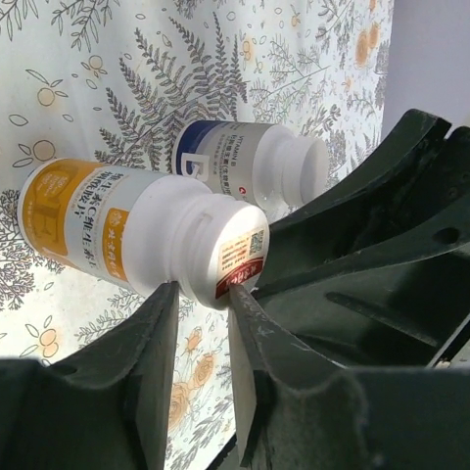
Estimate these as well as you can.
fingertips nearer the white bottle seen at (260, 164) or the blue label = white bottle
